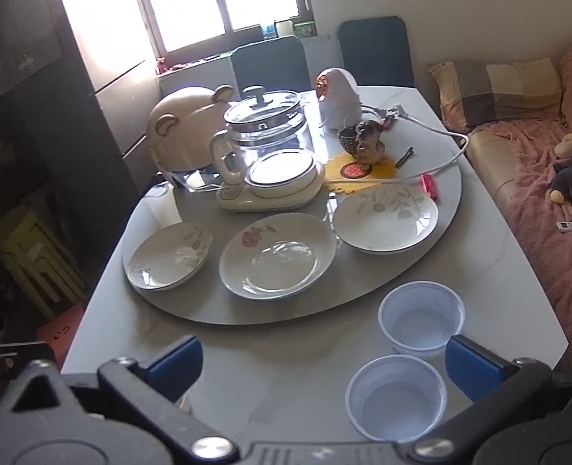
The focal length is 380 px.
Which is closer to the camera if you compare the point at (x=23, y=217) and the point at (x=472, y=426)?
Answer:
the point at (x=472, y=426)
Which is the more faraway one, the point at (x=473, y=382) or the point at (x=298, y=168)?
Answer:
Probably the point at (x=298, y=168).
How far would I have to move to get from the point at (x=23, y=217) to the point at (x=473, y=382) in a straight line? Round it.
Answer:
The distance is about 201 cm.
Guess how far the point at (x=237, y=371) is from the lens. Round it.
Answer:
It's about 53 cm away.
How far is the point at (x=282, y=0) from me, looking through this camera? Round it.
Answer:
Estimated at 177 cm.
